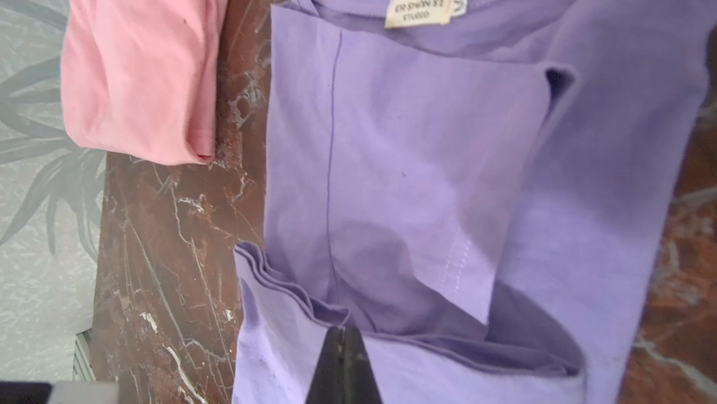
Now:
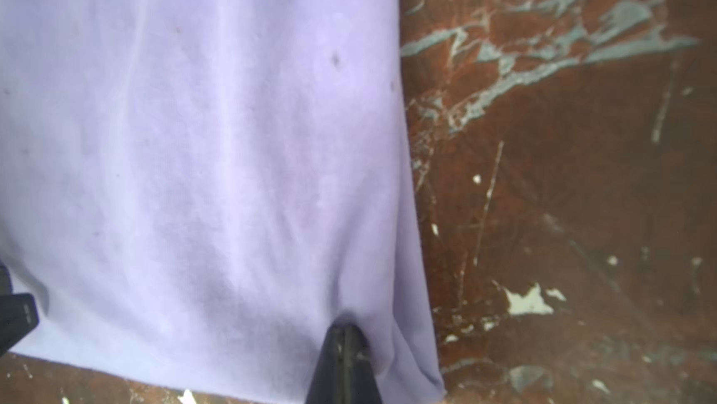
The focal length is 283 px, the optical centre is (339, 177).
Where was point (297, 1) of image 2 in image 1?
out of view
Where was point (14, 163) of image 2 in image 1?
out of view
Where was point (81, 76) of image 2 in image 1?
out of view
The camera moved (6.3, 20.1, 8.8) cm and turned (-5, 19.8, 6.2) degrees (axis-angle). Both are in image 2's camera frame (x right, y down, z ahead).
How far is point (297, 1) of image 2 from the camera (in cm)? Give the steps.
Same point in image 1: out of view, so can't triangulate
Depth ≈ 8.1 cm
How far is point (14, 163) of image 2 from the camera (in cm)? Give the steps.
Same point in image 1: out of view, so can't triangulate
Depth ≈ 11.6 cm
